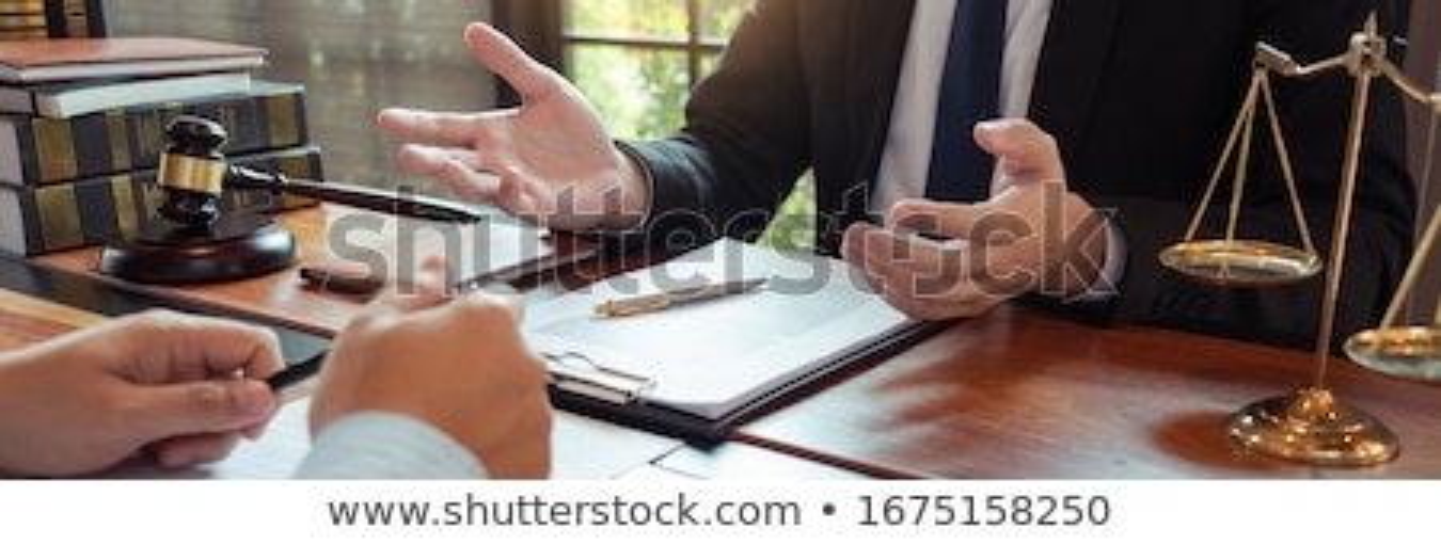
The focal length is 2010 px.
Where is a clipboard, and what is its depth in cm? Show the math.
Pixel: (712, 340)
Opposite edges: (549, 363), (943, 324)
Size in the image = √((943 - 549)² + (363 - 324)²) = 396 px
Actual size ≈ 28.7 cm
Depth = focal length × actual size / size in the image = 2010 × 28.7 / 396 = 145.7 cm
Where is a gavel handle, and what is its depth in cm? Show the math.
Pixel: (357, 196)
Opposite edges: (225, 177), (488, 216)
Size in the image = √((488 - 225)² + (216 - 177)²) = 266 px
Actual size ≈ 23.4 cm
Depth = focal length × actual size / size in the image = 2010 × 23.4 / 266 = 176.8 cm
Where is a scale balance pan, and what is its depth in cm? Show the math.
Pixel: (1240, 264)
Opposite edges: (1160, 257), (1320, 267)
Size in the image = √((1320 - 1160)² + (267 - 257)²) = 160 px
Actual size ≈ 11.1 cm
Depth = focal length × actual size / size in the image = 2010 × 11.1 / 160 = 139.4 cm
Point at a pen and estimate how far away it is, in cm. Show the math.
Pixel: (674, 299)
Opposite edges: (597, 312), (763, 280)
Size in the image = √((763 - 597)² + (312 - 280)²) = 169 px
Actual size ≈ 13.0 cm
Depth = focal length × actual size / size in the image = 2010 × 13.0 / 169 = 154.6 cm
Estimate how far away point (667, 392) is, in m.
1.365
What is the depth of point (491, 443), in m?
1.173
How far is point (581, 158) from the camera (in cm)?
177.5
